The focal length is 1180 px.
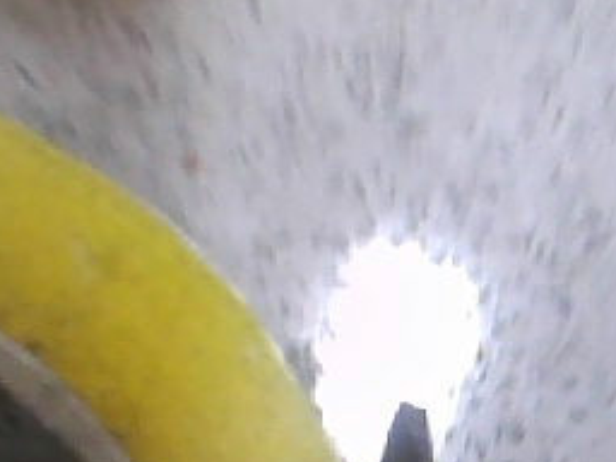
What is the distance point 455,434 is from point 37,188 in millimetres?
94

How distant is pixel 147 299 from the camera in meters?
0.093

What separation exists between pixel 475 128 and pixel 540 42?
0.016m

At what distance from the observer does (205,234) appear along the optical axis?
16.8cm

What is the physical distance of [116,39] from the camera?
0.550 feet

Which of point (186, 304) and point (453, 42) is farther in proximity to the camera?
point (453, 42)

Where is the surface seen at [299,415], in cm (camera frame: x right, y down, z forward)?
(-0.1, 1.5, 9.5)

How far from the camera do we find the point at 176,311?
9.3 centimetres

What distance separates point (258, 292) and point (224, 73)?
1.24 inches

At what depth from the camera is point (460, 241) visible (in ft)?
0.562

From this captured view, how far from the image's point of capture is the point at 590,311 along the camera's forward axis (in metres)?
0.173

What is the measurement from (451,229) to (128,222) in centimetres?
8.5

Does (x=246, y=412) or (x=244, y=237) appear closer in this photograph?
(x=246, y=412)

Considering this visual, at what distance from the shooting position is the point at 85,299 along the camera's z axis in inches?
3.59

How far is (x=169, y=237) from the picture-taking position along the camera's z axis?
0.095m

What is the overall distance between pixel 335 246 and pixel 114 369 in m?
0.081

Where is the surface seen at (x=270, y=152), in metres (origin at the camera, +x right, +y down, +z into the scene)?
(-0.005, -0.011, 0.169)

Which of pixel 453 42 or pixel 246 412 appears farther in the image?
pixel 453 42

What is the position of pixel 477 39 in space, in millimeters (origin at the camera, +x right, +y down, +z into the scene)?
(25, -28, 173)

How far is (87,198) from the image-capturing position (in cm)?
9.4
